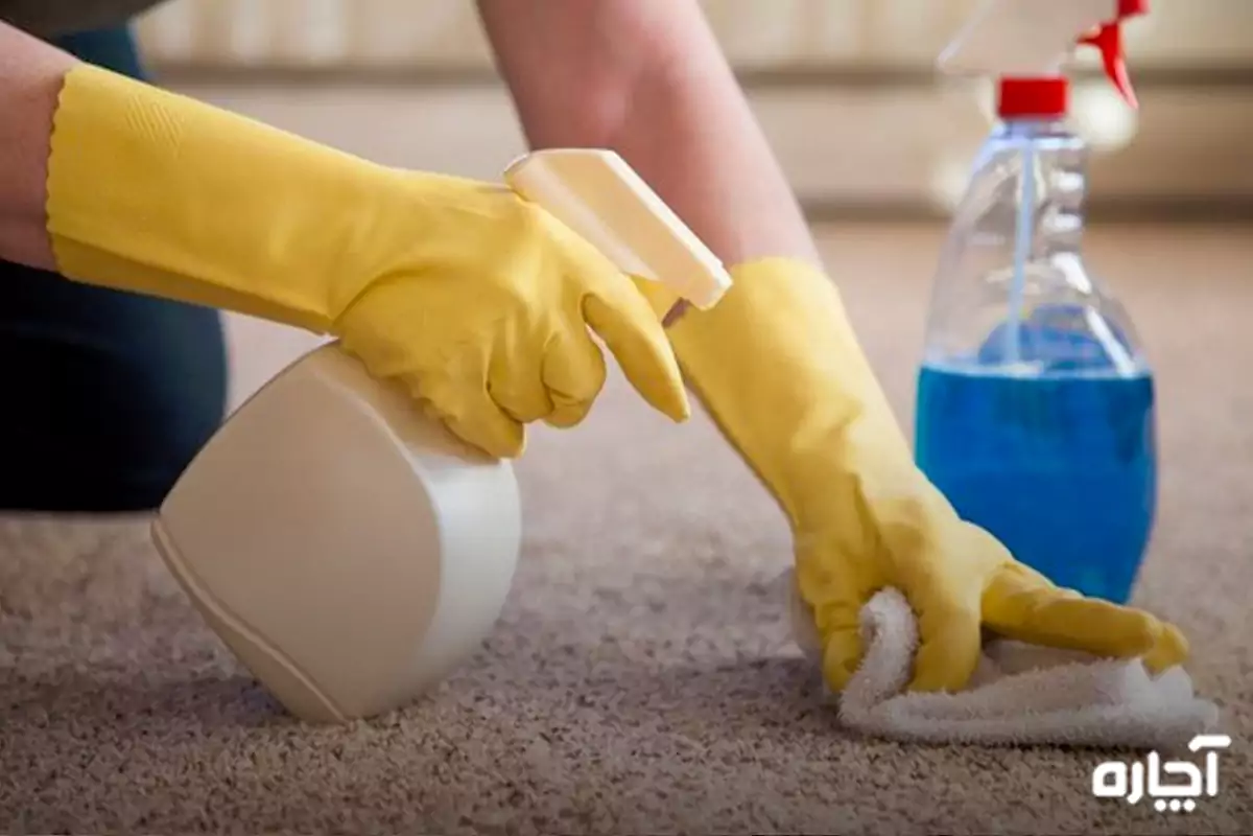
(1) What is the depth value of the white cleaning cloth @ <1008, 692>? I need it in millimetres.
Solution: Close to 1035 millimetres.
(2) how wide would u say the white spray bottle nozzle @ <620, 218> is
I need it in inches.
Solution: Around 1.3 inches, I'd say.
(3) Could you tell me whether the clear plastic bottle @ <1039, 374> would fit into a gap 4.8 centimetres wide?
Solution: no
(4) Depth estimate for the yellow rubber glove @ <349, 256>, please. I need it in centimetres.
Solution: Somewhere near 101.8 centimetres.
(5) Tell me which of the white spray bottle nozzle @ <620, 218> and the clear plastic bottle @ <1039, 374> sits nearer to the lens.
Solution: Going with the white spray bottle nozzle.
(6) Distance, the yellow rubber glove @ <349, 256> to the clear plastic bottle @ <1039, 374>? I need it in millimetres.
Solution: It's about 392 millimetres.
